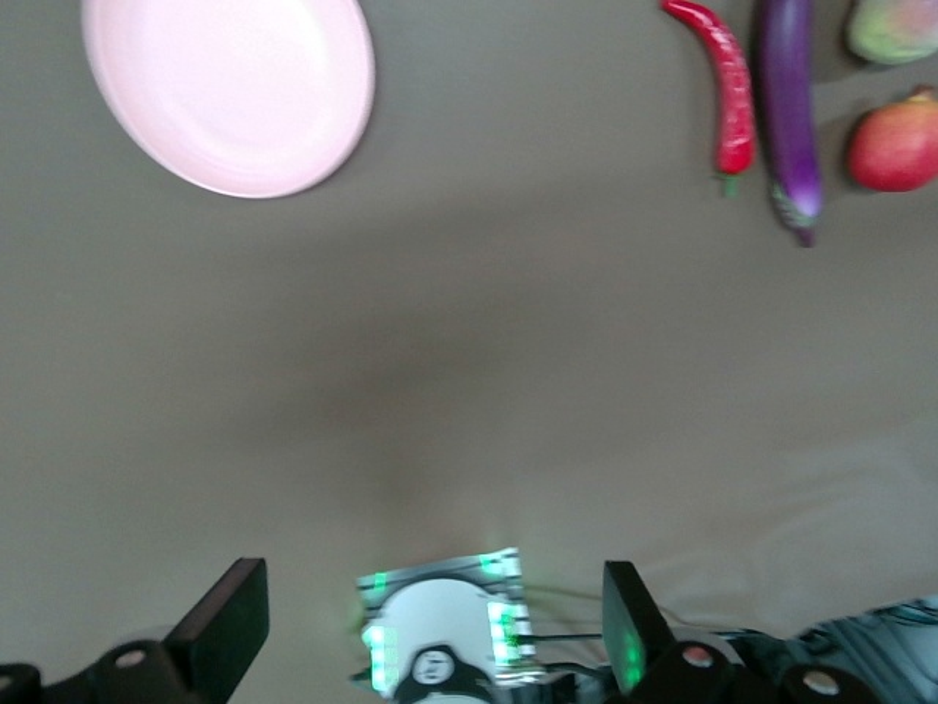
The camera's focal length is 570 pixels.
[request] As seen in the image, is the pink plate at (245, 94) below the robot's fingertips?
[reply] No
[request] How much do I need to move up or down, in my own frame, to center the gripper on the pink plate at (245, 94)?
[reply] Up: 246 mm
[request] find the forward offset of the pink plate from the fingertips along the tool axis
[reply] 306 mm
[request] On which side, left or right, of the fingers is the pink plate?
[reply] Left
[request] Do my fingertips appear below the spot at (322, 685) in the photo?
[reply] No
